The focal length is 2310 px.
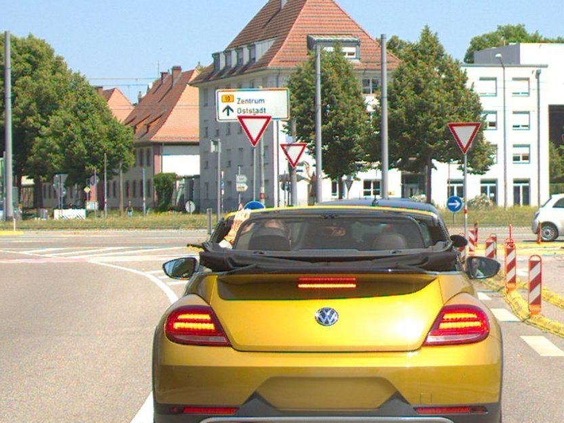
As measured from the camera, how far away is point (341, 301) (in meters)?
11.2

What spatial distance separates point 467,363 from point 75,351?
1193cm

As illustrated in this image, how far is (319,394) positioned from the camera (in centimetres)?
1089

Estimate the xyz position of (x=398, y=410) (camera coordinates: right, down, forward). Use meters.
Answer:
(0.54, 0.92, 10.76)

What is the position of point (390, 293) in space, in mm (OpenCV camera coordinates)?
(529, 395, 11224)

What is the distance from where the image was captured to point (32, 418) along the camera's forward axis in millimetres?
15808

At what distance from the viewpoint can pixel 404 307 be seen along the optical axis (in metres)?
11.2

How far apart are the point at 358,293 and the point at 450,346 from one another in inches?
20.5

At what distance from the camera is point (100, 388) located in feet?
60.0

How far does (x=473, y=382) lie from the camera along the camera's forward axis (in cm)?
1100

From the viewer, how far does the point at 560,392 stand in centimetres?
1748

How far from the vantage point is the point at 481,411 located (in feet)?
36.0

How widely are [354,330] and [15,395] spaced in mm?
7141

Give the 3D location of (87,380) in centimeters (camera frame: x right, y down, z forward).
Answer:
(-160, 138, 1909)

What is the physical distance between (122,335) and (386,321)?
13756 millimetres

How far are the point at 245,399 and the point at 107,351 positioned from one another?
38.2 ft

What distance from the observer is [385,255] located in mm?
12414

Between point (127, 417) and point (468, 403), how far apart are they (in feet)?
16.7
